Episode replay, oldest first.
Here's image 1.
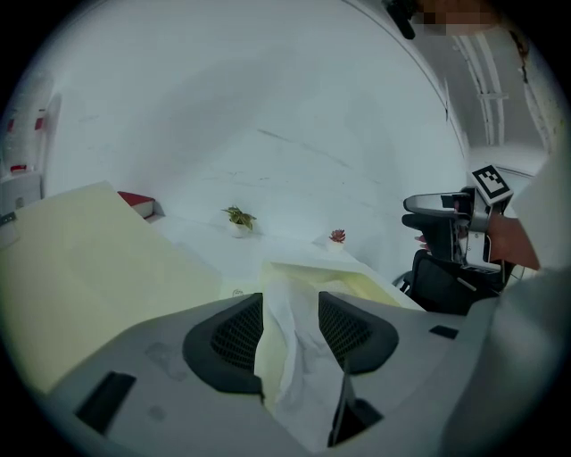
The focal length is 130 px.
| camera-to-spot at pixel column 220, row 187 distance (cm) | 35.0 |
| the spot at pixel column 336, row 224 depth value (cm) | 50.0 |
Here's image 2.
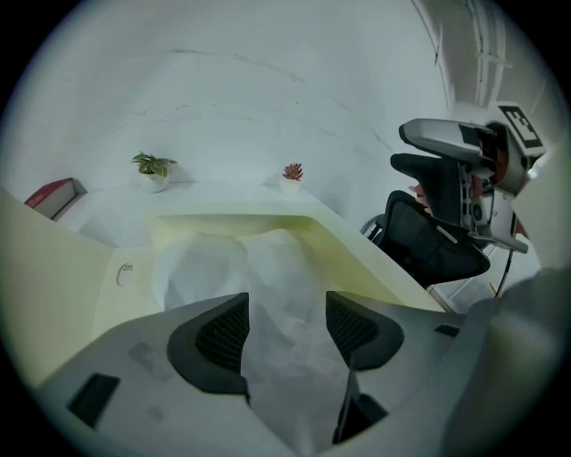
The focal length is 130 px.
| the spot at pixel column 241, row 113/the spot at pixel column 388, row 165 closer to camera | spot at pixel column 241, row 113 |
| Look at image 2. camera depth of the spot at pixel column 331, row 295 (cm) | 8.8 |
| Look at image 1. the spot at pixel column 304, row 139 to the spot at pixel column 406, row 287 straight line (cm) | 114.7 |
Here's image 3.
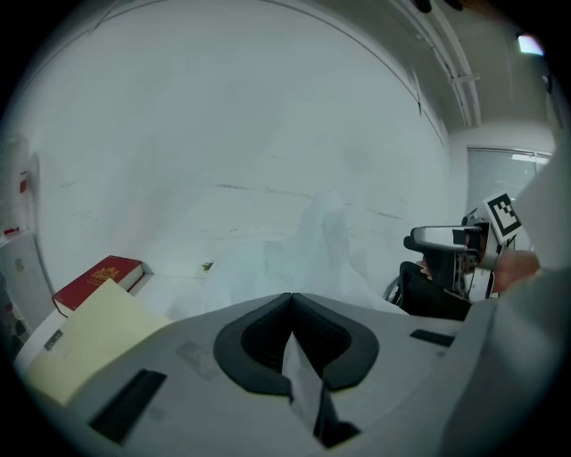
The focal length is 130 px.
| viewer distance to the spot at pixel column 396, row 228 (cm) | 70.4 |
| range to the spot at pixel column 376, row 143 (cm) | 52.0 |
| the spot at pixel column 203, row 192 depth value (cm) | 34.3 |
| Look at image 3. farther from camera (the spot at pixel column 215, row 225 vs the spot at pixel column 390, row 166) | spot at pixel column 390, row 166 |
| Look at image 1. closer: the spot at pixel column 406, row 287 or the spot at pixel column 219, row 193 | spot at pixel column 219, row 193 |
